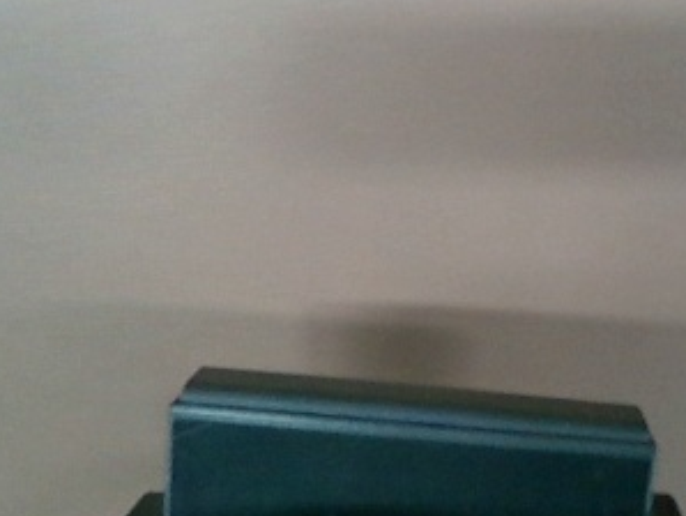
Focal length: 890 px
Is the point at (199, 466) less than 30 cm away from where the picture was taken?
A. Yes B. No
A
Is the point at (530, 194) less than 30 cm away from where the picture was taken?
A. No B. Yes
B
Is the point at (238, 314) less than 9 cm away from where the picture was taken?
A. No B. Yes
A
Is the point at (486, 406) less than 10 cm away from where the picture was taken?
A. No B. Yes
A
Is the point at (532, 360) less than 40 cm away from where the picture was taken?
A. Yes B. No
A
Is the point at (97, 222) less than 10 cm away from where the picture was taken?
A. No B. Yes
A
